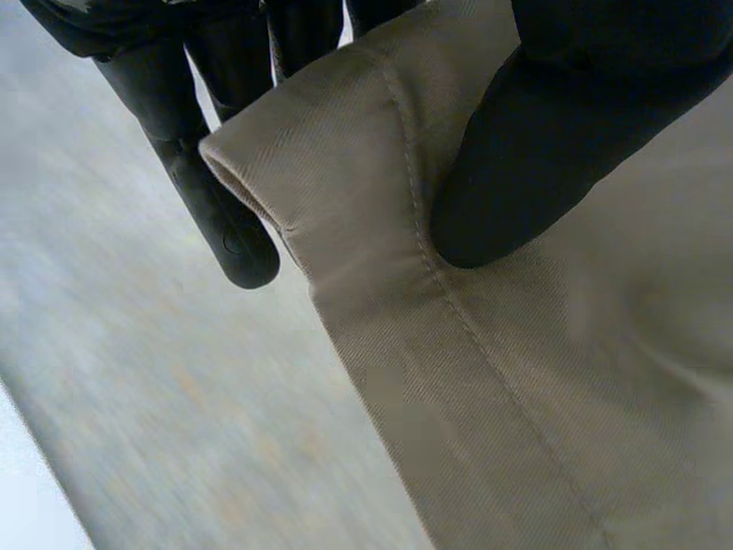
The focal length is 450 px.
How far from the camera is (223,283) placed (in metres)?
0.733

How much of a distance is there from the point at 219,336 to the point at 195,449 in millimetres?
171

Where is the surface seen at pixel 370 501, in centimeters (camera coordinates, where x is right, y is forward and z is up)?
(0.4, 64.4, -32.1)

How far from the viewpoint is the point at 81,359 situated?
70.1cm

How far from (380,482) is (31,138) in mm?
849

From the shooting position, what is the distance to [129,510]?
2.110 feet

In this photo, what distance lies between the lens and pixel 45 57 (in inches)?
33.63

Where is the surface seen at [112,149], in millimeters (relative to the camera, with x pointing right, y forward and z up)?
(-457, 799, 232)

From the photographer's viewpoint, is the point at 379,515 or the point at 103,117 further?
the point at 103,117

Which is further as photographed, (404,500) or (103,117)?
(103,117)

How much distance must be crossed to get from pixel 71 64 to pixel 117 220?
350 millimetres

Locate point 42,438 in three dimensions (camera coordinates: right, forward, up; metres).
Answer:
(-0.489, 0.670, -0.240)

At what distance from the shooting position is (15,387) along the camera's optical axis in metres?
0.690

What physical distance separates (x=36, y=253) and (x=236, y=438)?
18.30 inches

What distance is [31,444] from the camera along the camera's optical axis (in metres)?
0.677

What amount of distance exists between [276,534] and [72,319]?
1.525 ft

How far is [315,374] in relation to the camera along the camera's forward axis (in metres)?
0.694

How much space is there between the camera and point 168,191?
30.60 inches

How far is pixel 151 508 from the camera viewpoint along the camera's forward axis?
643mm

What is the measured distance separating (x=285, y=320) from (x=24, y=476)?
0.443 meters
